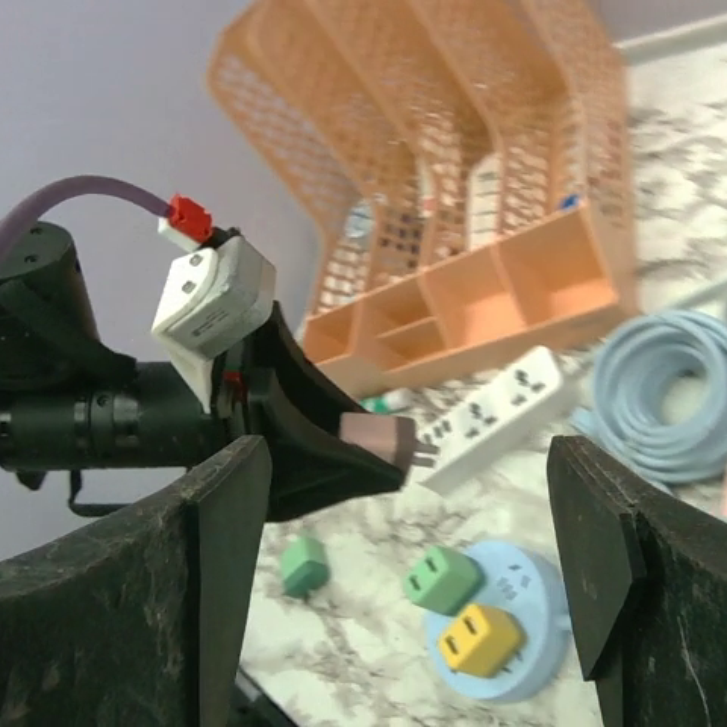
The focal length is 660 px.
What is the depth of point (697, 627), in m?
0.068
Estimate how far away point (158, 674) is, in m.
0.087
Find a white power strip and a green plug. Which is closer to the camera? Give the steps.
White power strip: pixel (527, 397), depth ≈ 52.4 cm
Green plug: pixel (443, 582), depth ≈ 45.1 cm
Compare the depths: 45.1 < 52.4
Closer to the camera: green plug
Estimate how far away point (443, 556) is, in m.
0.455
